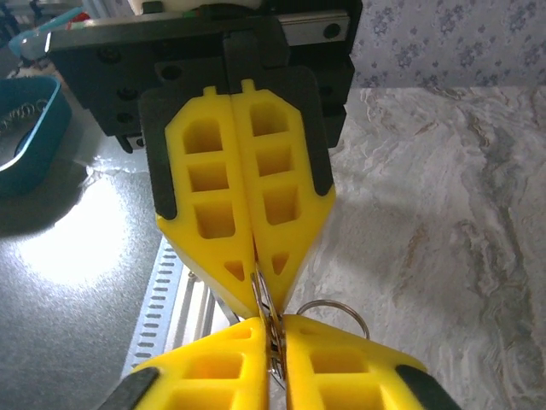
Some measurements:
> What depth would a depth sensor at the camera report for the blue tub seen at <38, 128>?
It's about 50.8 cm away.
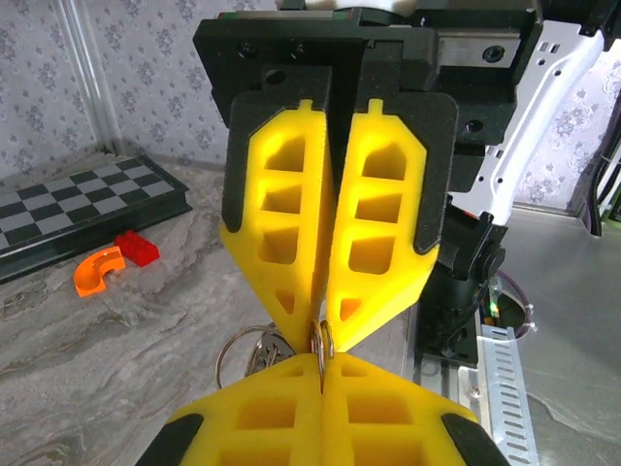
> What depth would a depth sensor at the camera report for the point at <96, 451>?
It's about 33.9 cm away.
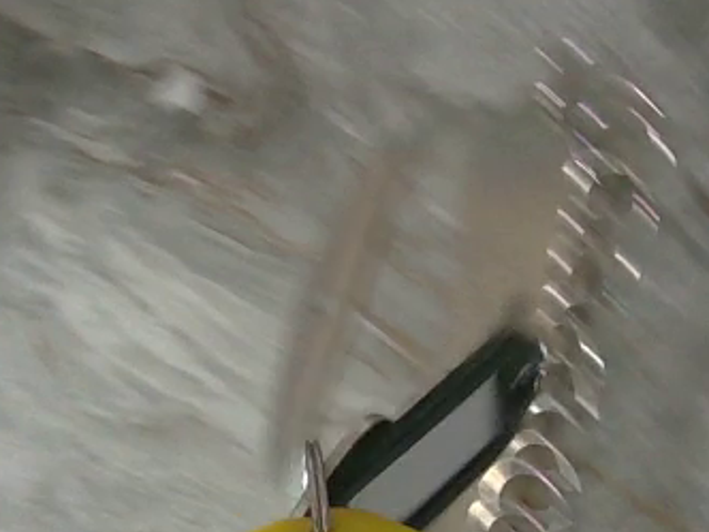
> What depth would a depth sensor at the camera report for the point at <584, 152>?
It's about 23.5 cm away.
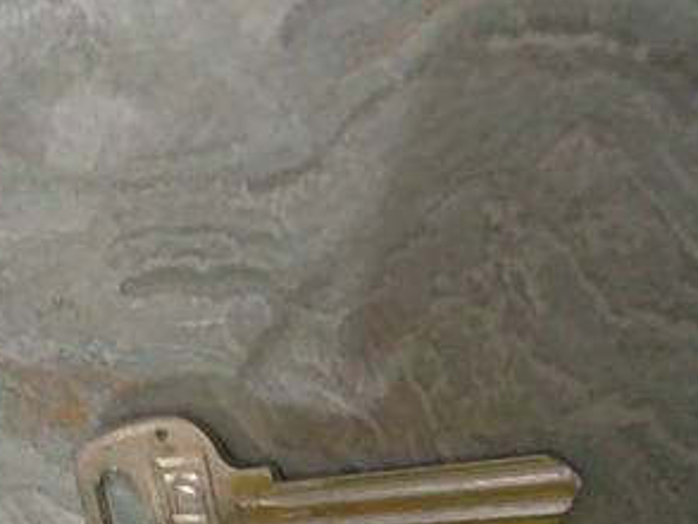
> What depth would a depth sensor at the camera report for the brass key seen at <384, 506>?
It's about 8.9 cm away.
